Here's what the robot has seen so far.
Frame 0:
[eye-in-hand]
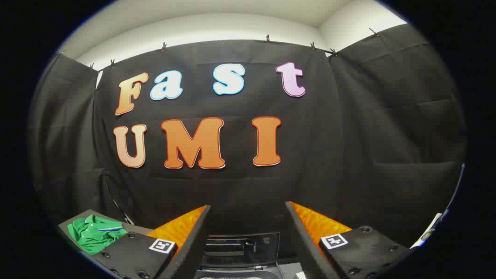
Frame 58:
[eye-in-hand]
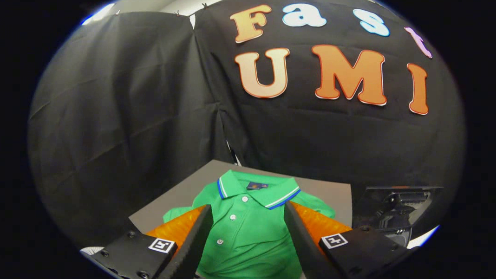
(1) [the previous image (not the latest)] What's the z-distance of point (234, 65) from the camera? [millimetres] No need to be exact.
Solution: 869
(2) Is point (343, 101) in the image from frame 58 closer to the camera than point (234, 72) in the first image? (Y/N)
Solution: Y
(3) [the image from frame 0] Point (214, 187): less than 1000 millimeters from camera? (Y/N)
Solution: Y
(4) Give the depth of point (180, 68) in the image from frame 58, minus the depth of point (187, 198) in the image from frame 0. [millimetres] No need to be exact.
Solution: -160
